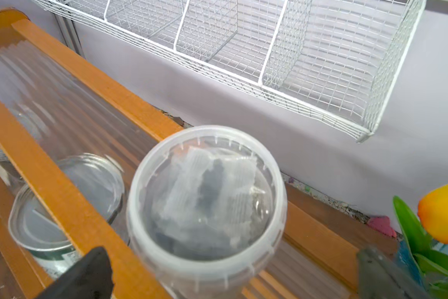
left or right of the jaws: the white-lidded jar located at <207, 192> left
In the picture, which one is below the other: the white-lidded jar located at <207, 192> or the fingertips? the fingertips
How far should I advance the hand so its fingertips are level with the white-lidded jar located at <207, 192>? 2 centimetres
